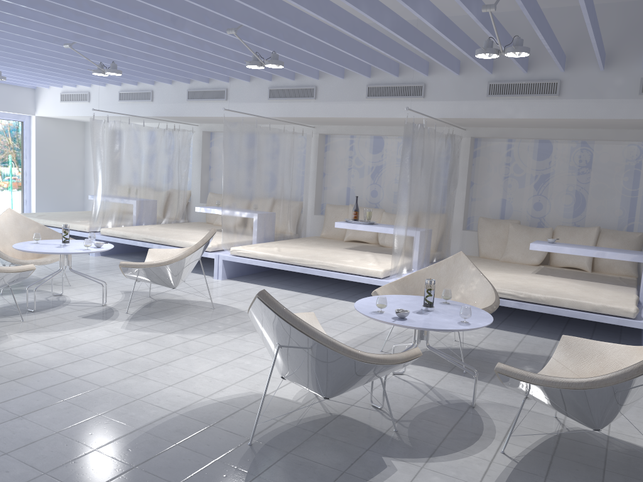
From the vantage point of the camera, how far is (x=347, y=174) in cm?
808

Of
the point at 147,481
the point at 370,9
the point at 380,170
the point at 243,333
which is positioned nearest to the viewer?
the point at 147,481

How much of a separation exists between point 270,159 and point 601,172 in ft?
13.1

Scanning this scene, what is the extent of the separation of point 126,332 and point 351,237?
12.8 ft

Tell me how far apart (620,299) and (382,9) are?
3.12 meters

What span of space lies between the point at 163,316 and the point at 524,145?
15.5ft

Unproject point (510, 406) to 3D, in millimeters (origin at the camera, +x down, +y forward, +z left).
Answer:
(991, 3337, -1131)

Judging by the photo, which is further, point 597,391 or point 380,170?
point 380,170

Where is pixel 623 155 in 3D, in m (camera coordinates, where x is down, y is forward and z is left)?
(-0.97, 6.34, -3.44)

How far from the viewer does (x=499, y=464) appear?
8.67 ft

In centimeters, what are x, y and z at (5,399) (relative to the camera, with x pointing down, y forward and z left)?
(86, 301, 171)

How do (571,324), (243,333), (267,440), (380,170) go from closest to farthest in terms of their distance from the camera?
(267,440) → (243,333) → (571,324) → (380,170)

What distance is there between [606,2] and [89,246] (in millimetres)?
5259

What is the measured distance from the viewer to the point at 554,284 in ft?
17.2

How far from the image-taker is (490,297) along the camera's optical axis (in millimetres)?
4122

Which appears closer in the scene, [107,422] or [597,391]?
[597,391]

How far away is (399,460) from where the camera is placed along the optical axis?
2618 mm

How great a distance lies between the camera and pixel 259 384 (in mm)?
3439

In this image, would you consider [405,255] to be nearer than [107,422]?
No

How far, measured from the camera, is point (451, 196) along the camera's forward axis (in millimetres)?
6660

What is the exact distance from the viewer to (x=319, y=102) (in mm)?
6861

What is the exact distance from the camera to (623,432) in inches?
121

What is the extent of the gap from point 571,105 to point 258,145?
140 inches
